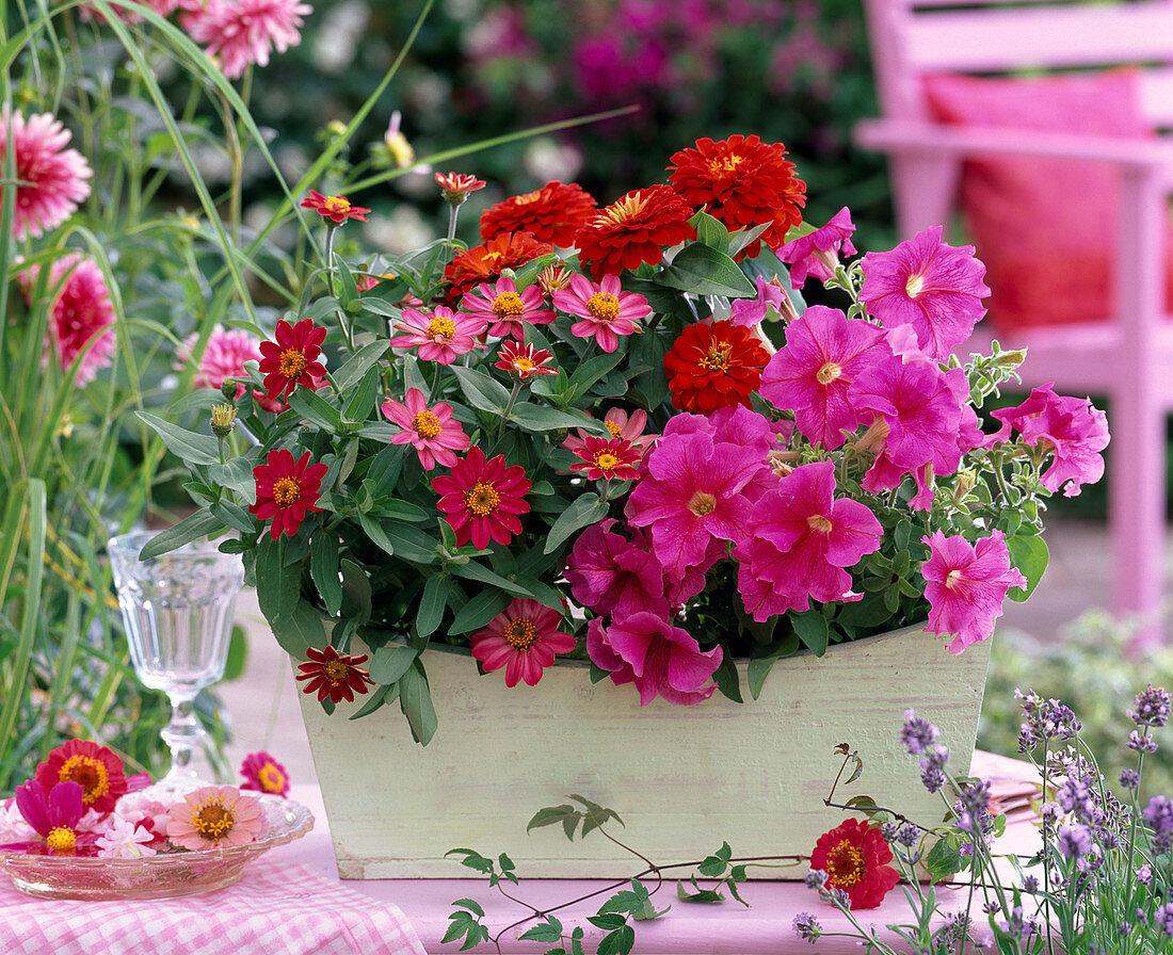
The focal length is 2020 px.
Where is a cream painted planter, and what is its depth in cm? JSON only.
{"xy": [633, 759], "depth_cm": 122.0}
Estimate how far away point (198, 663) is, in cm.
131.7
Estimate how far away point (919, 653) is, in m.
1.209
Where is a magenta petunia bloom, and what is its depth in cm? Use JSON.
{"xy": [822, 372], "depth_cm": 115.3}
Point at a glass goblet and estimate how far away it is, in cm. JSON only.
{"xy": [177, 631], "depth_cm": 130.2}
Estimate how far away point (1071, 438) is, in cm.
120.3
